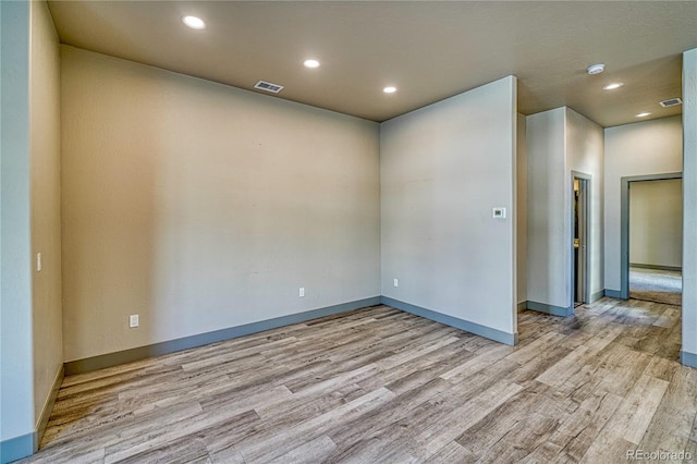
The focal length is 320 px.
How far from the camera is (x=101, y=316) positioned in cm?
311

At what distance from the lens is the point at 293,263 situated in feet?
14.6

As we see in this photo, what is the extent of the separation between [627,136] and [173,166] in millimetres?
7245

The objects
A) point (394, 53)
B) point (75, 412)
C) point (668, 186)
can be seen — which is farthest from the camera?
point (668, 186)

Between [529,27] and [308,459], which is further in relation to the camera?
[529,27]

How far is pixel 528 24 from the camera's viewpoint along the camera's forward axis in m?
2.65

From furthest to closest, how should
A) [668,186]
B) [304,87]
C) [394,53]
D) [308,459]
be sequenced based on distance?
1. [668,186]
2. [304,87]
3. [394,53]
4. [308,459]

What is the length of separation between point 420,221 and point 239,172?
2.67m

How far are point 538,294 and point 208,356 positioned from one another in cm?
490

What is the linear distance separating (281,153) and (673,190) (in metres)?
10.1

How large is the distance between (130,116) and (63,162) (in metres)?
0.75

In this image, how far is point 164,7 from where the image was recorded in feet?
7.95

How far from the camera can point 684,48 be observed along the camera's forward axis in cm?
304

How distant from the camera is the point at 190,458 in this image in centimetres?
197

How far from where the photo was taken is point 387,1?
2.34 meters

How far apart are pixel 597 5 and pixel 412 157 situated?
107 inches

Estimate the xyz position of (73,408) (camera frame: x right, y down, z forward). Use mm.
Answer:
(-2161, 1391, 2484)

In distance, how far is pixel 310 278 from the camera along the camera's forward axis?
466 cm

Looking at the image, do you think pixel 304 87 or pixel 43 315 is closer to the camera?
pixel 43 315

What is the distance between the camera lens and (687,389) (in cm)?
276

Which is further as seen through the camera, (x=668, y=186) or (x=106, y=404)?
(x=668, y=186)

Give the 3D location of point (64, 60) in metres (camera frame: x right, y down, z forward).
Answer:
(-2.63, -1.59, 2.94)

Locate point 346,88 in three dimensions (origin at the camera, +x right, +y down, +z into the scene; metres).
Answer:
(-0.02, -1.81, 3.99)
